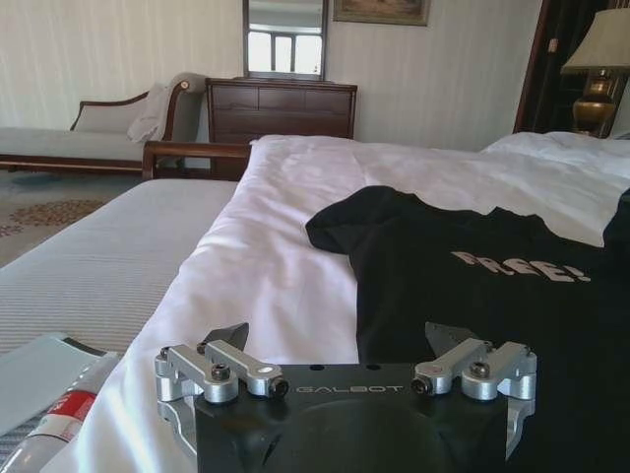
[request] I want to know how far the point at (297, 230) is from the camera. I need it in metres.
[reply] around 0.603 m
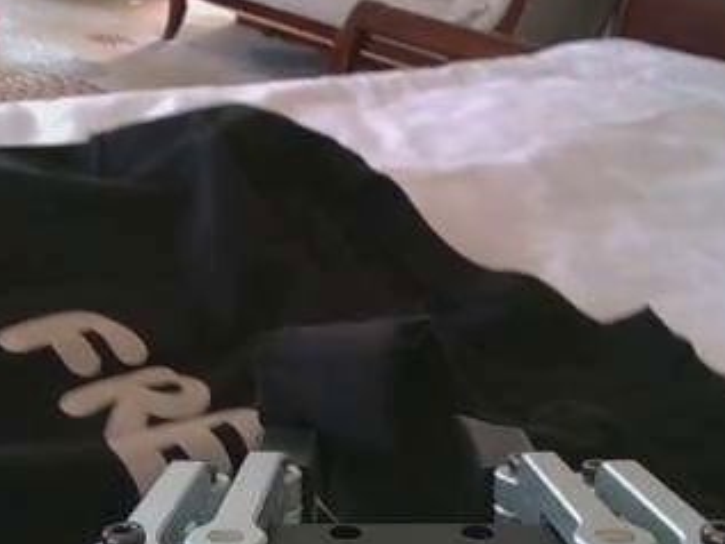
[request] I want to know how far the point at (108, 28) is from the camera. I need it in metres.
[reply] around 3.871 m
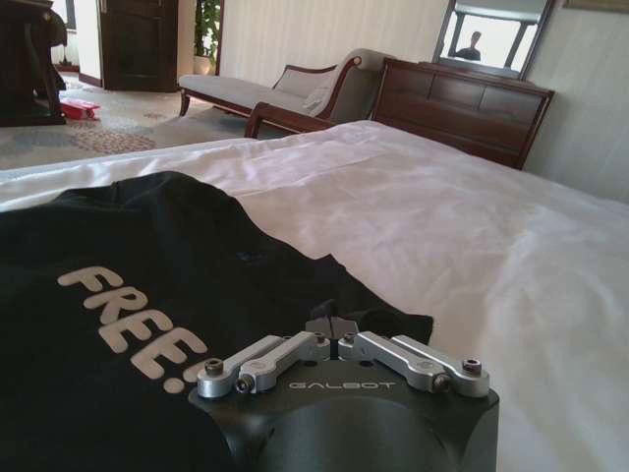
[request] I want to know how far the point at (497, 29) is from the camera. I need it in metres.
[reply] around 2.772 m
